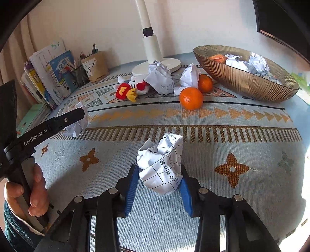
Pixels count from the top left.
Seen from the camera, the printed grid seen at (x=162, y=164) lies at a depth of 97mm.
From the look of it, the point at (x=128, y=75) is 364mm from the camera.
The actual distance between the point at (x=188, y=156) and the printed grid seen at (x=162, y=164) is close to 54mm.
Relative to the point at (x=235, y=150), the point at (x=118, y=144) is further back by 46mm.
